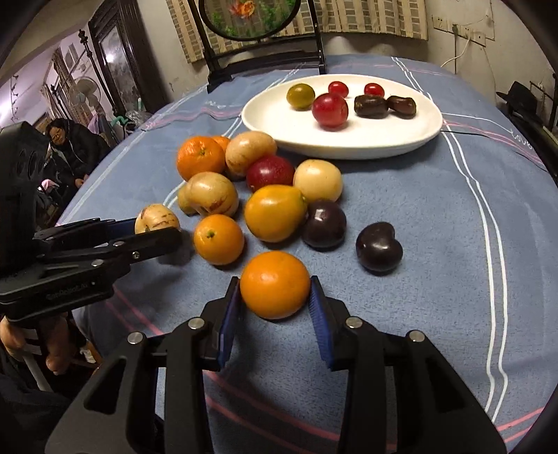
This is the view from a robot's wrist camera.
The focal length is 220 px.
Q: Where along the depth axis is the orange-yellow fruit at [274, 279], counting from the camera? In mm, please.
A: Approx. 102 mm
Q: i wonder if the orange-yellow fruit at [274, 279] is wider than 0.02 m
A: Yes
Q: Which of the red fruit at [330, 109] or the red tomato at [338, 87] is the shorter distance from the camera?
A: The red fruit
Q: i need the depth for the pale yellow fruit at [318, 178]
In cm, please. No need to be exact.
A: Approx. 14 cm
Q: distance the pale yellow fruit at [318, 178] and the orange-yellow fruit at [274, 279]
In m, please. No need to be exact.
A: Approx. 0.08 m
